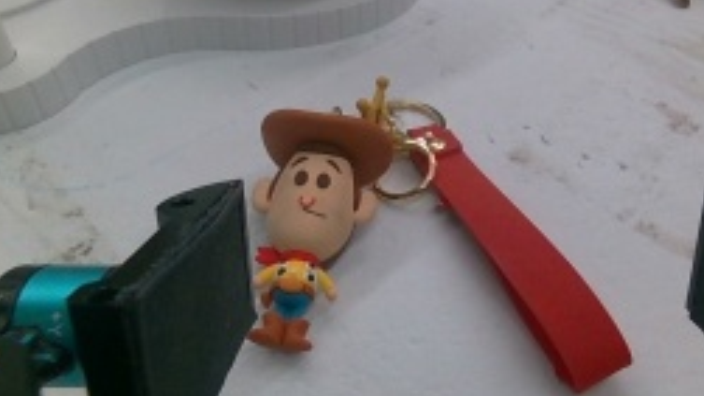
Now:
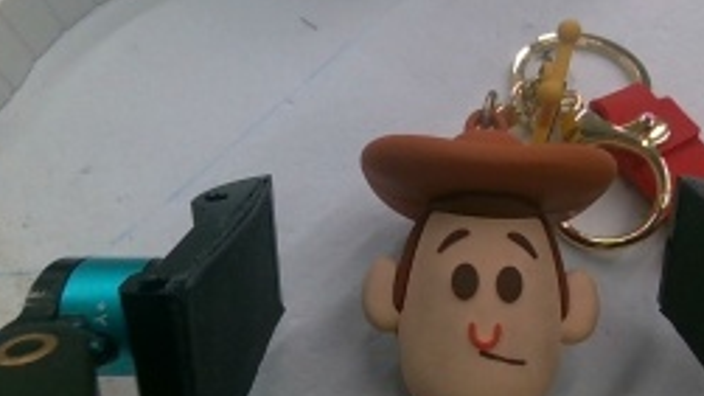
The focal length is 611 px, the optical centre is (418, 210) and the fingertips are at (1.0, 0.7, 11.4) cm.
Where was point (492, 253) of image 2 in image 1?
[317, 167]
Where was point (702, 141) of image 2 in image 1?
[464, 153]
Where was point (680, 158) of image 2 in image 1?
[448, 159]
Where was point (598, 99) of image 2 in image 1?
[411, 129]
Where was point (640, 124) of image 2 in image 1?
[426, 138]
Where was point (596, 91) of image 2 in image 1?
[410, 124]
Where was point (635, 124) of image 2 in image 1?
[423, 138]
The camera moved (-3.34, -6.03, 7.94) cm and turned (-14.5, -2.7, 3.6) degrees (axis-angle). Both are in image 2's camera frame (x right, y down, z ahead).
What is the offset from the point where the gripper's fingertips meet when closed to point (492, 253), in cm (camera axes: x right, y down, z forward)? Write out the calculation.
In image 1: (317, 167)
Lens distortion: small
With the camera's turn undone = (317, 167) rotated by (14.5, 2.7, -3.6) degrees = (335, 12)
Parallax in y = 12 - 253 = -241 px
Pixels from centre = 12 - 210 = -198 px
Depth = (focal length · move down - pixels from centre · move ahead) / parallax = (611 · (-6.03) - (-198) · 7.94) / (-241) = (-3684.33 - (-1572.12)) / (-241) = -2112.21 / (-241) = 8.8 cm
Right of the camera = (x - centre x) · depth / focal length = (492 - 418) · 8.8 / 611 = 1.1 cm
Down from the camera = (y - centre y) · depth / focal length = (253 - 210) · 8.8 / 611 = 0.6 cm
Offset = (right, down, depth) - fingertips = (1.1, 0.6, 8.8) - (1.0, 0.7, 11.4) = (0.1, -0.1, -2.6) cm
Between the fingers? yes
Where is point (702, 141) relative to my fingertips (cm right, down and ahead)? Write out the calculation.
In image 1: (464, 153)
Lens distortion: small
With the camera's turn undone = (464, 153) rotated by (14.5, 2.7, -3.6) degrees = (488, -15)
Parallax in x = 488 - 702 = -214 px
Pixels from centre = 488 - 418 = 70 px
Depth = (focal length · move right - pixels from centre · move ahead) / parallax = (611 · (-3.34) - 70 · 7.94) / (-214) = (-2040.74 - 555.8) / (-214) = -2596.54 / (-214) = 12.1 cm
Right of the camera = (x - centre x) · depth / focal length = (702 - 418) · 12.1 / 611 = 5.6 cm
Down from the camera = (y - centre y) · depth / focal length = (141 - 210) · 12.1 / 611 = -1.4 cm
Offset = (right, down, depth) - fingertips = (5.6, -1.4, 12.1) - (1.0, 0.7, 11.4) = (4.6, -2.1, 0.7) cm
Between the fingers? maybe
